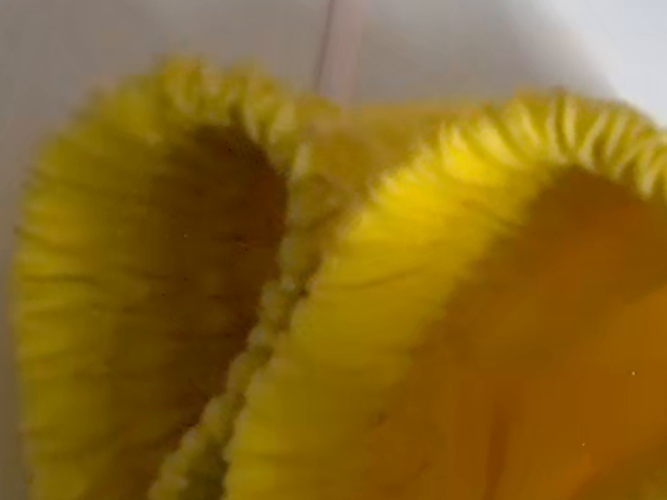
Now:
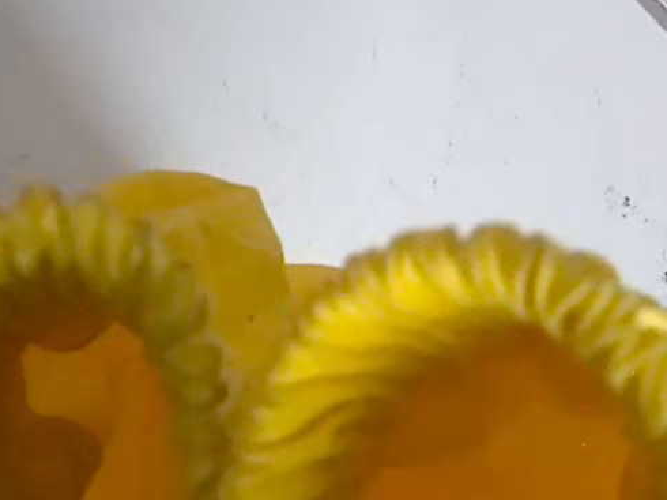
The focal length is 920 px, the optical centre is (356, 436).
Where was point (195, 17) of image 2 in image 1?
out of view
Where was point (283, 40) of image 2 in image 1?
out of view
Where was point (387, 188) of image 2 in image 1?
out of view
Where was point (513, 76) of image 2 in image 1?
out of view
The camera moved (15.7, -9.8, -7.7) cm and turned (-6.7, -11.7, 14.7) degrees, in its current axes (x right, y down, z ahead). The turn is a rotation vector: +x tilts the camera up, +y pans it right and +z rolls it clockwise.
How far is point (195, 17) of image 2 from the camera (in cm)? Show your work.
Same point in image 1: out of view, so can't triangulate
Depth ≈ 31.9 cm
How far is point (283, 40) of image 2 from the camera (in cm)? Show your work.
Same point in image 1: out of view, so can't triangulate
Depth ≈ 34.6 cm
